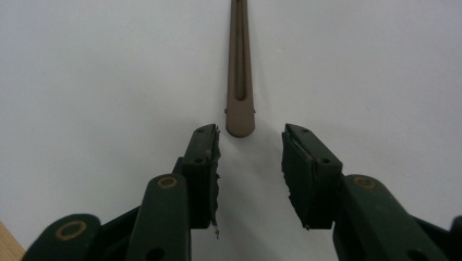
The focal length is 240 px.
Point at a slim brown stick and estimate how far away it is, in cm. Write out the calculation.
Position in the image: (241, 65)
Edges: (228, 69), (251, 69)
Span in pixels = 251 - 228 = 23 px
Real span: about 1.1 cm
Distance from the camera = focal length * real span / span in pixels = 240 * 1.1 / 23 = 11.5 cm
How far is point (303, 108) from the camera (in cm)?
12.4
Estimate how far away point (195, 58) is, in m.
0.129
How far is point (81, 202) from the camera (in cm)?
12.9
